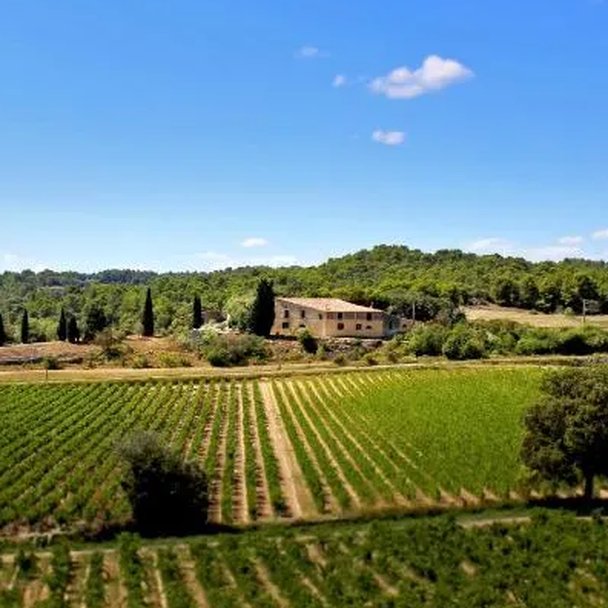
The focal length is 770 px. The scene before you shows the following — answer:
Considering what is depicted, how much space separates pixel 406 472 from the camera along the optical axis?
147 ft

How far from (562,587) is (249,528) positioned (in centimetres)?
1493

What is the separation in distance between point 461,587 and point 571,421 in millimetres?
14559

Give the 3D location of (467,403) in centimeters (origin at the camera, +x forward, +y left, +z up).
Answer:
(6303, -1342, -814)

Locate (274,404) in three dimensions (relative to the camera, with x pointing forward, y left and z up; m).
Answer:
(66.56, 2.52, -8.64)

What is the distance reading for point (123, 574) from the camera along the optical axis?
2988 centimetres

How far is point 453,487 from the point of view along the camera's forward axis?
4145cm

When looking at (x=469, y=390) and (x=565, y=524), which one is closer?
(x=565, y=524)

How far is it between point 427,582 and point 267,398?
42144mm

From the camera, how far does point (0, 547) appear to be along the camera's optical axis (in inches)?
1327

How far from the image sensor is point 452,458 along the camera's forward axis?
155 ft

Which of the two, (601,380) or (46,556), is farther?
(601,380)

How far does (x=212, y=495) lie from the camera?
41.0 meters

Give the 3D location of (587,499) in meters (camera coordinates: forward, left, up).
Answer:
(39.98, -14.80, -10.24)

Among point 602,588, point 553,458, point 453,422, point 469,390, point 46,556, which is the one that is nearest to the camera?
point 602,588

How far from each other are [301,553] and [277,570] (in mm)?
2341

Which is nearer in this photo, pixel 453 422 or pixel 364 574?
pixel 364 574

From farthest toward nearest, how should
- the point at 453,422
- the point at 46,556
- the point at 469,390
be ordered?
the point at 469,390 > the point at 453,422 > the point at 46,556

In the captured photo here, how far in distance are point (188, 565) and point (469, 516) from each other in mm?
14563

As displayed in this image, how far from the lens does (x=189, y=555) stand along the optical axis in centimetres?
3238

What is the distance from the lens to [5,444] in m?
50.9

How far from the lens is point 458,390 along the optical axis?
68.5m

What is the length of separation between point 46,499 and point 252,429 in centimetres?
1960
